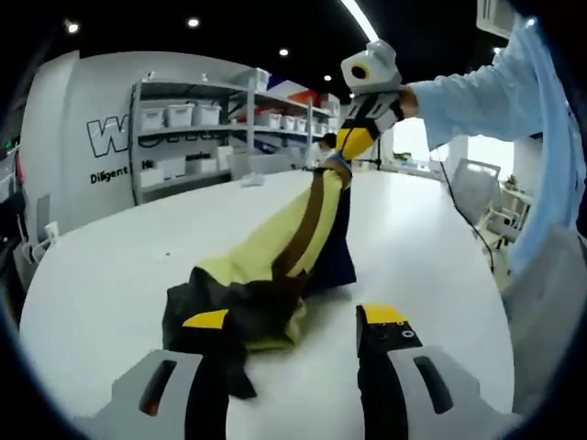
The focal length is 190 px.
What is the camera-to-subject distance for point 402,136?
457.7cm

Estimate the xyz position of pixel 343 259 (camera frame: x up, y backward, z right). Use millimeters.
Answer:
(-49, -229, 57)

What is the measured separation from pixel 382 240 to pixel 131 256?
21.28 inches

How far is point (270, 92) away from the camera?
3266 mm

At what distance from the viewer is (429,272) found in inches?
10.33

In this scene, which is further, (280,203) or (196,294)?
(280,203)

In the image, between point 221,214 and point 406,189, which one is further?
point 406,189

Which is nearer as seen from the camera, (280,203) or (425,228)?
(425,228)

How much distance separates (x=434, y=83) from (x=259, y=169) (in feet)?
4.28

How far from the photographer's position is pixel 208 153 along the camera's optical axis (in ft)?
8.40

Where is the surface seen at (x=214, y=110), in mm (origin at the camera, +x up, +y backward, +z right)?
(1255, -1843, -952)

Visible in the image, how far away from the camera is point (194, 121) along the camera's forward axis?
5.814ft

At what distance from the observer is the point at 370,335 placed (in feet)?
0.25

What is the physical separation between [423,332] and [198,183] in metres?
2.76

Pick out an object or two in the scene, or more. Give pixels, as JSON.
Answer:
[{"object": "garment", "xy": [275, 247]}, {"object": "chair", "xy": [472, 188]}, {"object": "white table", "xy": [101, 267]}]

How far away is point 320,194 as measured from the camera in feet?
0.62

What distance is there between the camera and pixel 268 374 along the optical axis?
133mm

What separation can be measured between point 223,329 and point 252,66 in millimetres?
3897
